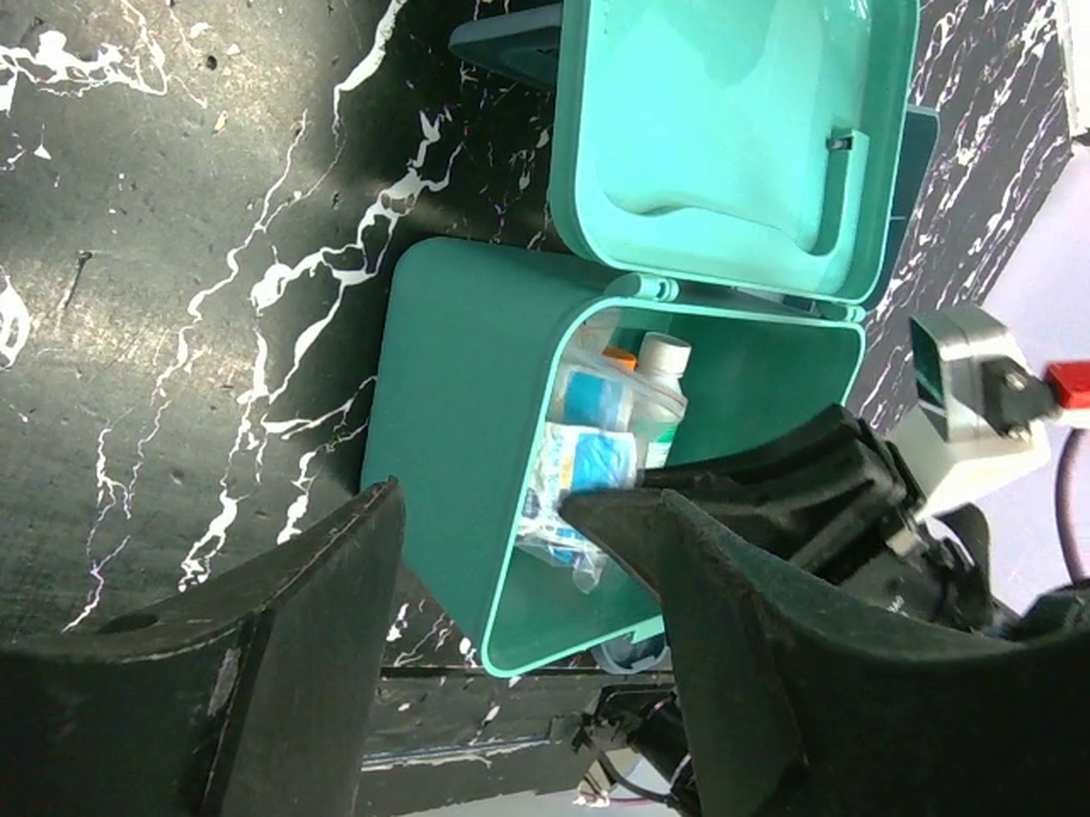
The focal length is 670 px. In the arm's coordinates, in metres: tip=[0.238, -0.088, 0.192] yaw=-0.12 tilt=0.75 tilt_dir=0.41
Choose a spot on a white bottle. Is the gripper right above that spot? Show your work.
White bottle: pixel (665, 356)
Where the gripper would land: (259, 291)
Error right in the picture ≈ 0.206 m
Error up in the picture ≈ -0.073 m
Picture right, in the arm's axes = (cos(yaw), sin(yaw)) = (cos(-0.12), sin(-0.12)) = (0.993, -0.120)
Picture up, in the arm's axes = (-sin(yaw), cos(yaw)) = (0.120, 0.993)
Move = error right × picture right + error up × picture up = 0.206 × (0.993, -0.120) + (-0.073) × (0.120, 0.993) = (0.196, -0.097) m
New position = tip + move = (0.238, -0.088) + (0.196, -0.097) = (0.434, -0.185) m
Distance to move = √(0.196² + (-0.097)²) = 0.219 m
Lined up (within 0.02 m)? 0.219 ≥ 0.02, so no
